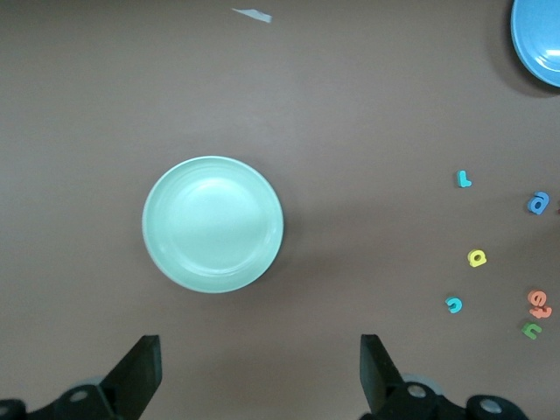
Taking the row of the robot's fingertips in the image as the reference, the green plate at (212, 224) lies above it.
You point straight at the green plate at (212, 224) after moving 0.093 m left and 0.018 m up.
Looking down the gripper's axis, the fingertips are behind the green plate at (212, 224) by 0.332 m.
